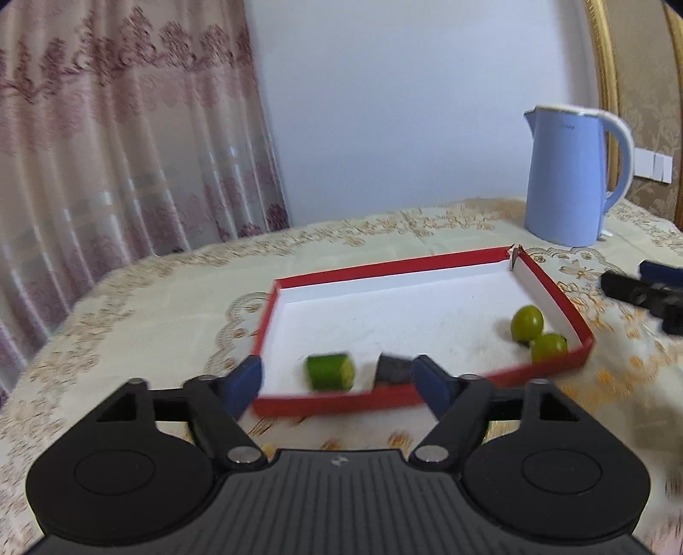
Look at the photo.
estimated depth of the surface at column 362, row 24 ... 86.0 centimetres
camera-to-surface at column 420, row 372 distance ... 12.9 centimetres
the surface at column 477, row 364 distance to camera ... 27.0 centimetres
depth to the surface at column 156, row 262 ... 60.8 centimetres
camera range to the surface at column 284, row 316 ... 37.9 centimetres
